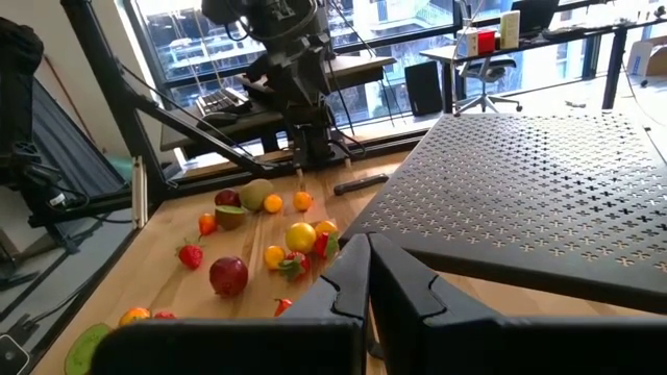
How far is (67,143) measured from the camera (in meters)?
2.707

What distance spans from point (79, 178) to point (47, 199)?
8.214ft

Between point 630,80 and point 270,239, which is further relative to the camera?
point 630,80

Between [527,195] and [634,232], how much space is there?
0.228 ft

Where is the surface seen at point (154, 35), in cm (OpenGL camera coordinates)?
(-183.7, 150.7, -329.5)

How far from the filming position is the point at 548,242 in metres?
0.209

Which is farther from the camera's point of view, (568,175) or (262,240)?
(262,240)

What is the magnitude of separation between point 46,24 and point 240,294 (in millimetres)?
3785

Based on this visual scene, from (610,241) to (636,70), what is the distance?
4.742 metres

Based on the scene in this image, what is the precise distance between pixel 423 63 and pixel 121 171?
129.62 inches

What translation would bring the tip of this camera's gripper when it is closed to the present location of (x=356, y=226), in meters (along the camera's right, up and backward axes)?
(0.001, -0.010, -0.153)

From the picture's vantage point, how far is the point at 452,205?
0.871ft

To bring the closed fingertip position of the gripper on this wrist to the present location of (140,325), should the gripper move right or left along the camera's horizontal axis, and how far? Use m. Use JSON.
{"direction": "left", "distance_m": 0.031}

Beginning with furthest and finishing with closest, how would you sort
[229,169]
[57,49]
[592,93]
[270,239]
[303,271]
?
[592,93]
[57,49]
[229,169]
[270,239]
[303,271]

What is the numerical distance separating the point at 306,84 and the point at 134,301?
41.4 cm

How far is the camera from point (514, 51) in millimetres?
2353

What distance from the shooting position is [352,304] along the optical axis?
62 mm

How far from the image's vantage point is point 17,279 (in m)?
2.282

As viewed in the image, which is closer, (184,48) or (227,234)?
(227,234)

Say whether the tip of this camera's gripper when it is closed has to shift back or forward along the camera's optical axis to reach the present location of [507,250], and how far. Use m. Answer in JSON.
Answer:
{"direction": "forward", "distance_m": 0.099}

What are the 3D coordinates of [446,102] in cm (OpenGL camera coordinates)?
(86.6, 71.5, -278.7)

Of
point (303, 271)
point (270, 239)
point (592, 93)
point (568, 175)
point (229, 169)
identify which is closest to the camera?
point (568, 175)

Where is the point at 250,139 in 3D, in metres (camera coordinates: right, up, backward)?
(-0.271, 0.149, -1.007)

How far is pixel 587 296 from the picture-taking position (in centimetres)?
18.1

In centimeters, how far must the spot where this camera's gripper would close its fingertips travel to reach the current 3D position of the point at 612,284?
14.7

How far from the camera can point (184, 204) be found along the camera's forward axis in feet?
2.309

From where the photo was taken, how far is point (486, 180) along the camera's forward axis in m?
0.292
